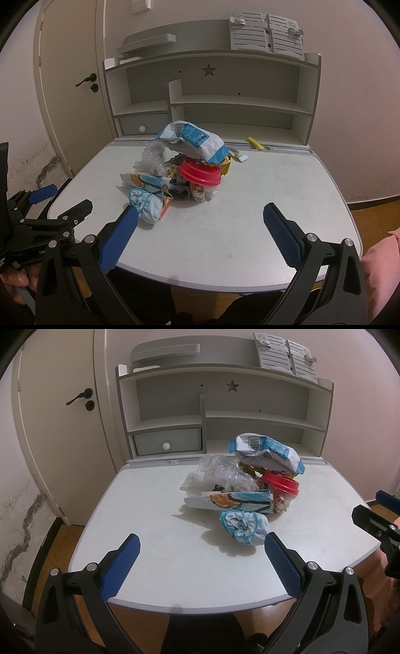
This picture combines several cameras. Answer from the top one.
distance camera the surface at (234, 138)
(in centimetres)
51.8 cm

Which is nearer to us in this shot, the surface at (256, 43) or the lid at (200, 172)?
the lid at (200, 172)

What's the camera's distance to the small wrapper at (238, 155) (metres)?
0.417 m

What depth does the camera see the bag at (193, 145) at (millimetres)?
276 mm

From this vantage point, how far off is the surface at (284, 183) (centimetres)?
32.8 cm

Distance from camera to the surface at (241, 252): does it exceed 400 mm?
no

